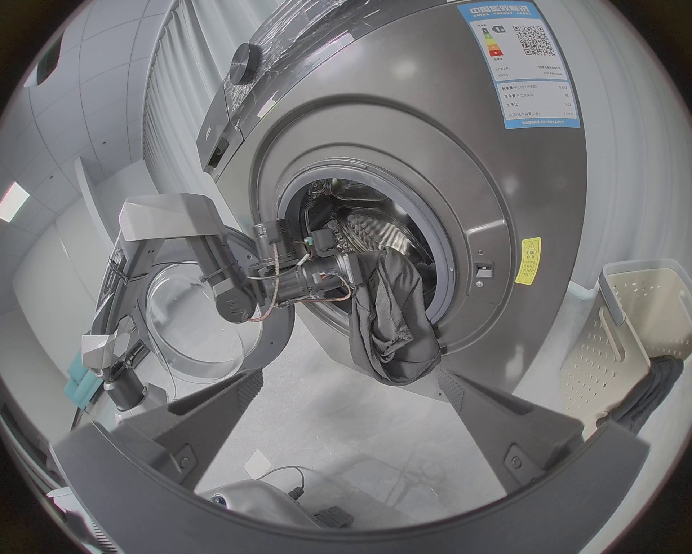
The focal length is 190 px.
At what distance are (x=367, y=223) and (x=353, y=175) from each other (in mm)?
422

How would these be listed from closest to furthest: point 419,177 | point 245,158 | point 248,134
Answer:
point 419,177 → point 248,134 → point 245,158

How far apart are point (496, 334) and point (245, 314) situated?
357 mm

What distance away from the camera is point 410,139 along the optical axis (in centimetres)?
14.3

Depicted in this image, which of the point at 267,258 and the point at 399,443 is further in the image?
the point at 399,443

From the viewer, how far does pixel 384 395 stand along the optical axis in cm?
53.2

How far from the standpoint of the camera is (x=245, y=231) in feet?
1.39

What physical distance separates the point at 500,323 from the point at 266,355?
532mm

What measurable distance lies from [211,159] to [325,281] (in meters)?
0.36

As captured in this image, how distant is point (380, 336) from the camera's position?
26.7cm

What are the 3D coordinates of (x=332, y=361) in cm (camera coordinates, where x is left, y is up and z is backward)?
(5.7, -34.6, -72.1)

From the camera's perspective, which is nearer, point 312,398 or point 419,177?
point 419,177

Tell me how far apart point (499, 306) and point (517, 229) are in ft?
0.34

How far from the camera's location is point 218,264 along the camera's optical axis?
22.1 cm

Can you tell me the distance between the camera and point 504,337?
0.21 m

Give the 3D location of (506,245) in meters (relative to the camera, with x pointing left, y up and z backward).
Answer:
(-0.156, 0.030, -0.148)

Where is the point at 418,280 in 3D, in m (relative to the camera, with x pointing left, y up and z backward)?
(-0.110, -0.007, -0.276)

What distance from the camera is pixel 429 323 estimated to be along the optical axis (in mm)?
275

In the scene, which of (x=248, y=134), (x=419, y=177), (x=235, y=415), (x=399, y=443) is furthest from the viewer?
(x=399, y=443)

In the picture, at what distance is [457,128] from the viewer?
4.40 inches

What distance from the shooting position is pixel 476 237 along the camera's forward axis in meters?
0.17

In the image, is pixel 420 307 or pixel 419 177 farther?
pixel 420 307

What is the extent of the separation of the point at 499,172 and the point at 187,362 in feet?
2.38
